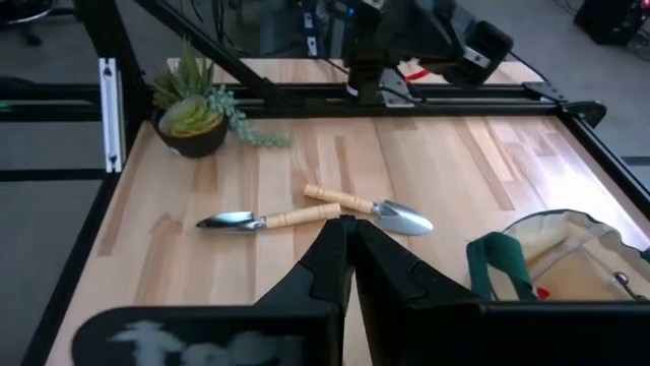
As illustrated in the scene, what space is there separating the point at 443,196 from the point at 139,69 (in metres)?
0.466

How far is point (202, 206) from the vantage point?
42.1 centimetres

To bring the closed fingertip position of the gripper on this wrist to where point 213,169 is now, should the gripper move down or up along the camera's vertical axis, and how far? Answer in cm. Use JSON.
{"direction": "up", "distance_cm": 3.4}

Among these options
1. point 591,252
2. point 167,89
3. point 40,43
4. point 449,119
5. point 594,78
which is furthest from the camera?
point 594,78

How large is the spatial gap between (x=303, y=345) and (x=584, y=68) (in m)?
3.199

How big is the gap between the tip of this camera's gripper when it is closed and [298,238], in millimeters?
300

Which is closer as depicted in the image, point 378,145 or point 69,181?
point 378,145

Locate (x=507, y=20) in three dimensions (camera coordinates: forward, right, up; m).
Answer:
(2.901, 1.626, 1.409)

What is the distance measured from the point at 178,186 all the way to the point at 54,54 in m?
2.383

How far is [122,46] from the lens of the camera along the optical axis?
0.435 m

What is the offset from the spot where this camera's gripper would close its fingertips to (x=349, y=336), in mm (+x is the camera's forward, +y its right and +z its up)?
(223, 16, -138)

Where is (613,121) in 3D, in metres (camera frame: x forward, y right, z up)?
(2.032, 1.802, 0.366)

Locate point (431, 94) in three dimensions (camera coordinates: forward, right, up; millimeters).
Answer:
(591, 193, 155)

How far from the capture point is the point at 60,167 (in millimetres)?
1490

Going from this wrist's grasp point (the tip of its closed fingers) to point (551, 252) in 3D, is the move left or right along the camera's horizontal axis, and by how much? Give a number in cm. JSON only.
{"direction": "right", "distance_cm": 19.2}

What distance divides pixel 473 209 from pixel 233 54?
1.305 feet

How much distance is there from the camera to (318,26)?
203.6 centimetres

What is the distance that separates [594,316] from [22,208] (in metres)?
1.810

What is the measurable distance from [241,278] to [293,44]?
2082mm

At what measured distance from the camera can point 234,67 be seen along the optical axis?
0.474m

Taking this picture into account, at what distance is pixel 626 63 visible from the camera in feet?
8.249

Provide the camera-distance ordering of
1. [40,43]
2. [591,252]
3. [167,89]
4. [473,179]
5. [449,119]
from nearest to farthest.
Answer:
[591,252] < [167,89] < [473,179] < [449,119] < [40,43]

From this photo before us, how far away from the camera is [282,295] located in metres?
0.061

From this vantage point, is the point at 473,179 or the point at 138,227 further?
the point at 473,179

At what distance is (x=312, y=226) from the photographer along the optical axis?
0.415 m

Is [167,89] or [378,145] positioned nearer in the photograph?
[167,89]

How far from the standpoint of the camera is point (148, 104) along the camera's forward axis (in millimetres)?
506
